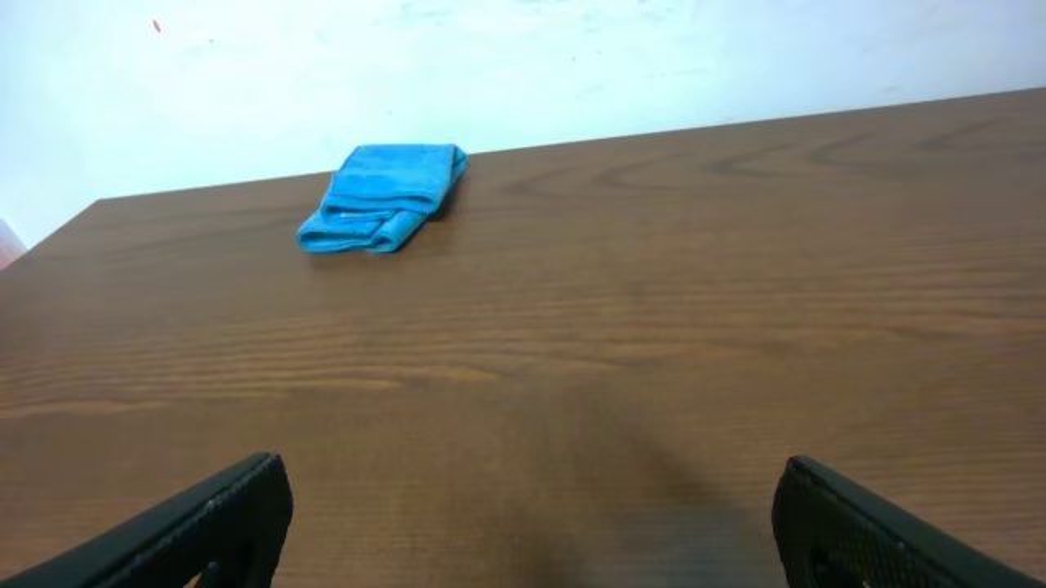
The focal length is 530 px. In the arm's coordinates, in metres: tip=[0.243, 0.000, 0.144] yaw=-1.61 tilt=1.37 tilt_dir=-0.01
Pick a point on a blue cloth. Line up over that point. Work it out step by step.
Blue cloth: at (394, 180)
Going straight down, the gripper lands: below the picture
Gap right in the picture ≈ -0.139 m
Gap up in the picture ≈ 0.395 m
Picture right, in the arm's axes = (cos(yaw), sin(yaw)) = (cos(-1.61), sin(-1.61)) = (-0.039, -0.999)
Picture up, in the arm's axes = (-sin(yaw), cos(yaw)) = (0.999, -0.039)
Move = gap right × picture right + gap up × picture up = -0.139 × (-0.039, -0.999) + 0.395 × (0.999, -0.039) = (0.400, 0.123) m
New position = tip + move = (0.243, 0.000) + (0.400, 0.123) = (0.643, 0.123) m
Distance to move = √(0.400² + 0.123²) = 0.418 m
Already lined up (within 0.02 m)? 0.418 ≥ 0.02, so no
